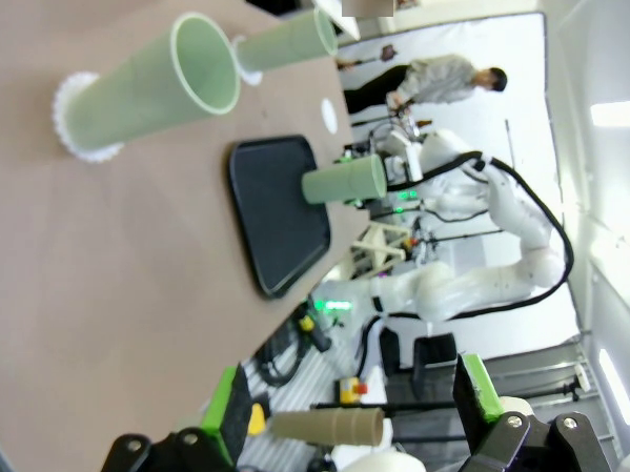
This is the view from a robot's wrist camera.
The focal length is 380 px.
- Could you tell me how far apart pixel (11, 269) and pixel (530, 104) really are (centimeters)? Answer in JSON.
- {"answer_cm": 356.6}
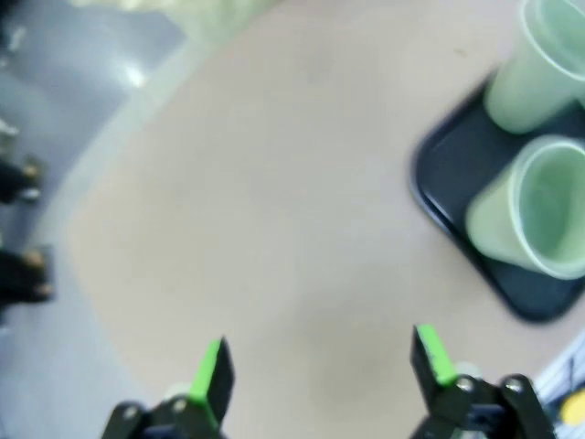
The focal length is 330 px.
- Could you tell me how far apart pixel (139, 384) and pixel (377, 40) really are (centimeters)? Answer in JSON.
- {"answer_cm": 56.3}
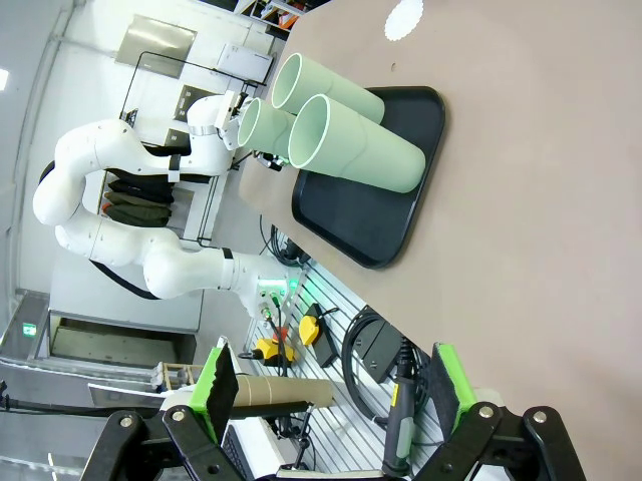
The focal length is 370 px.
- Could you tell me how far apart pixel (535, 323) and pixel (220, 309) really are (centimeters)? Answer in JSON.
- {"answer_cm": 326.6}
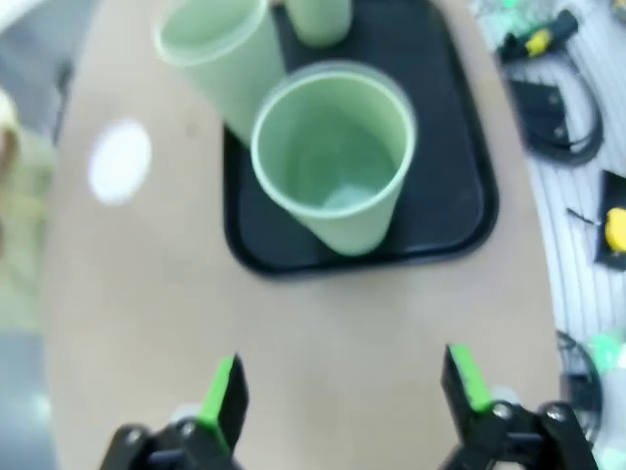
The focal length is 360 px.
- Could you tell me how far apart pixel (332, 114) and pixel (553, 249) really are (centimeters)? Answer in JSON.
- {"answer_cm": 41.0}
